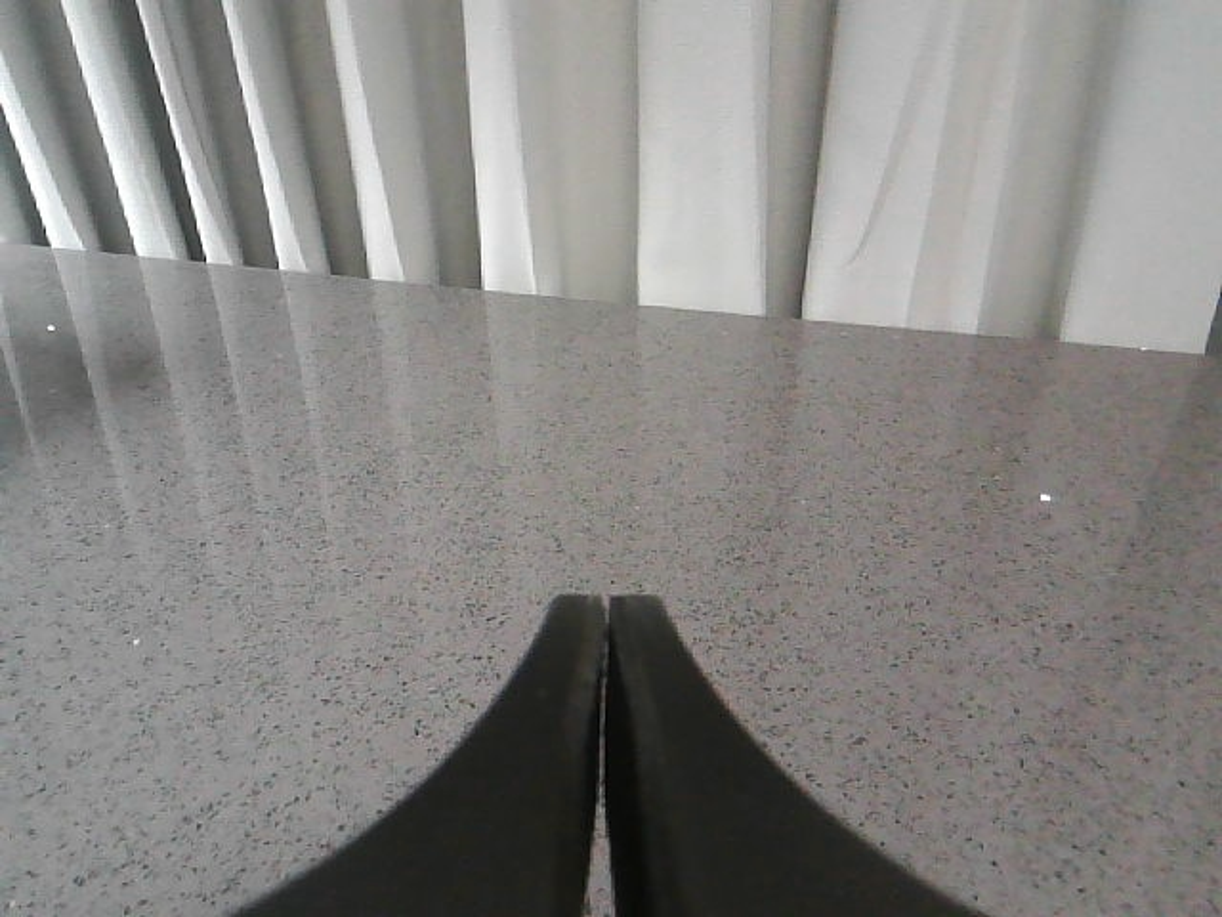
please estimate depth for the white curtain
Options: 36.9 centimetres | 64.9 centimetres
64.9 centimetres
